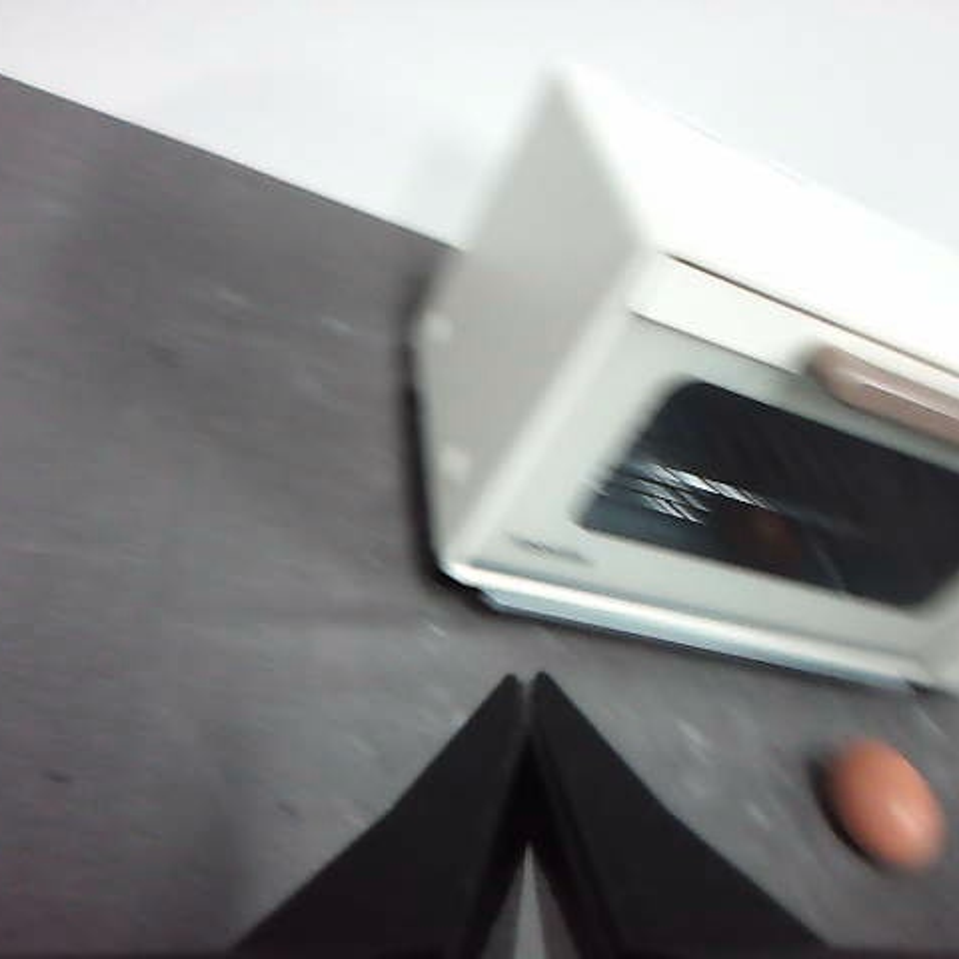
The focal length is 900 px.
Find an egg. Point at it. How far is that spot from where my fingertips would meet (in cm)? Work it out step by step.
Where the fingertips would meet: pixel (535, 698), depth ≈ 12.3 cm
Egg: pixel (884, 804), depth ≈ 42.6 cm
Forward = object depth - fingertip depth = 42.6 - 12.3 = 30.3 cm
Right of the fingertips ≈ 16.5 cm
Down from the fingertips ≈ 12.2 cm
Distance = sqrt(forward^2 + right^2 + down^2) = sqrt(30.3^2 + 16.5^2 + 12.2^2) = 36.6 cm
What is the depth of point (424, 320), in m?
0.53
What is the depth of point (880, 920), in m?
0.41
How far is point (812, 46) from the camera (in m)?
0.69
